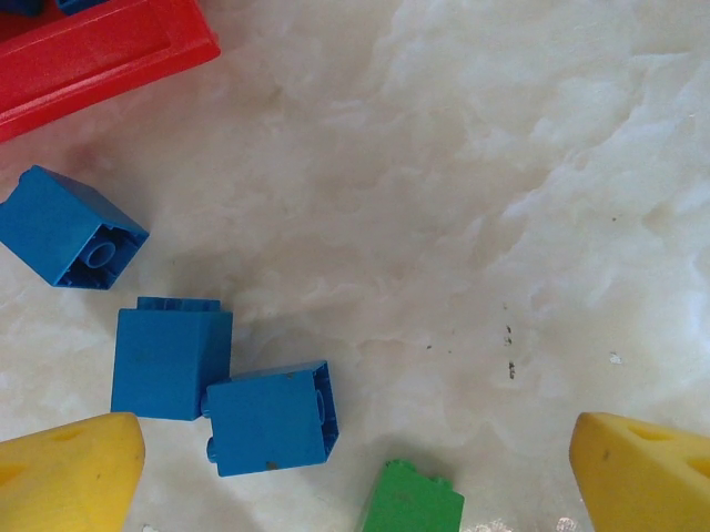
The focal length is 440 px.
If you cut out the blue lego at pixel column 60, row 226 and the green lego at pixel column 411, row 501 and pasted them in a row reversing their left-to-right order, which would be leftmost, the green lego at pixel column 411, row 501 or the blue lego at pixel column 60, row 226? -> The green lego
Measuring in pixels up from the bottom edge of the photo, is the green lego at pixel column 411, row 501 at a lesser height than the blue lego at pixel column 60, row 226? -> Yes
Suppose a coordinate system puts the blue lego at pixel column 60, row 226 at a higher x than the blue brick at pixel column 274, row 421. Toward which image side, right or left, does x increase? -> Left
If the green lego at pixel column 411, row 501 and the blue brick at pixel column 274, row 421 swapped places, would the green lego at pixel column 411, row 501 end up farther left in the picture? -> Yes
